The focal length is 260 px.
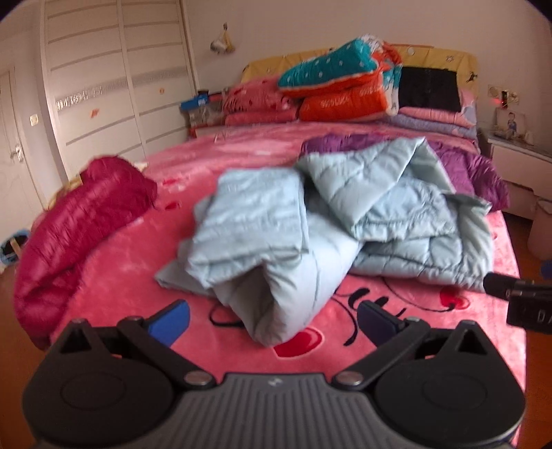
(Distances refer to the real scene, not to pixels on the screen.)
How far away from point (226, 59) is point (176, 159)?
182.4 centimetres

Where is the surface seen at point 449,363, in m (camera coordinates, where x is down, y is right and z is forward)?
(0.036, 0.053, 0.058)

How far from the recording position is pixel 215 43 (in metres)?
1.91

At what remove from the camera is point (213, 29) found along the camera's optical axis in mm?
1964

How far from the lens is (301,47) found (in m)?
1.66

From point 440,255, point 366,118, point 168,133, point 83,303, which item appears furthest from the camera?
point 168,133

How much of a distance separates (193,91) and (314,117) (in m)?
1.86

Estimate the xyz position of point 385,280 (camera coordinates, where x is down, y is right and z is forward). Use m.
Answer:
(0.043, 0.129, 0.279)

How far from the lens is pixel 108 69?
162.4 centimetres

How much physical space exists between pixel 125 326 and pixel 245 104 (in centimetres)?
192.6

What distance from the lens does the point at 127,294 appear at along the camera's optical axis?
31.9 centimetres

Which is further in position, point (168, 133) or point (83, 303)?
point (168, 133)

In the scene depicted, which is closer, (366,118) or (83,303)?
(83,303)

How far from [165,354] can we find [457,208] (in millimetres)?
370

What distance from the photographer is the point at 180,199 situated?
60.3 cm

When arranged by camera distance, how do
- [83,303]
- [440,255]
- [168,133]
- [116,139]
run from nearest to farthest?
[440,255] < [83,303] < [116,139] < [168,133]

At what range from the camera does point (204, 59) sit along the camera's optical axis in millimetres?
2234

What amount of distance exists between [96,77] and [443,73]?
272.8 centimetres

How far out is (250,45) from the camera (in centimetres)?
188.4

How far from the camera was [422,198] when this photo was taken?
304mm

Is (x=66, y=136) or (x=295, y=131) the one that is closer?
(x=295, y=131)

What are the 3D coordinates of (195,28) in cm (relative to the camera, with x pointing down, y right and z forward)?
(-244.0, -89.9, 205.7)

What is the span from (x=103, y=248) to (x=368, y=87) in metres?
1.35
